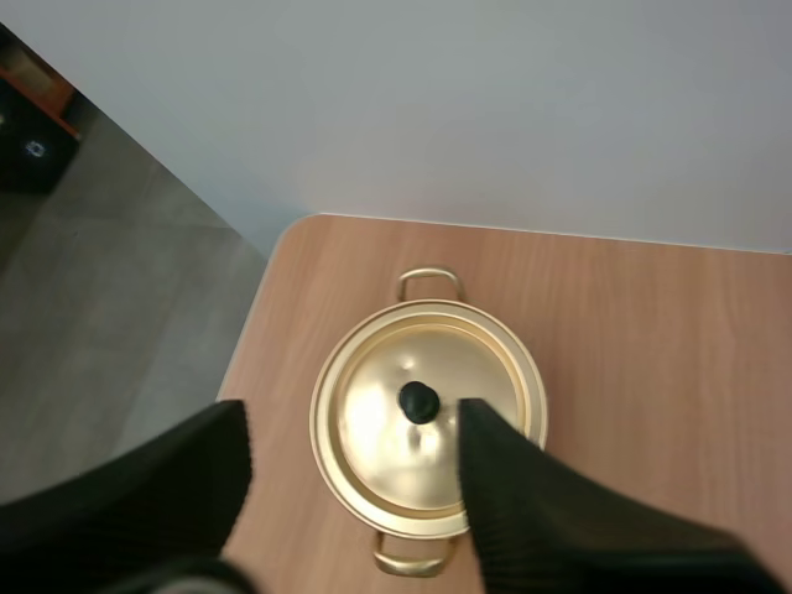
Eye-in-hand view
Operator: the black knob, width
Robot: Approximately 2.8cm.
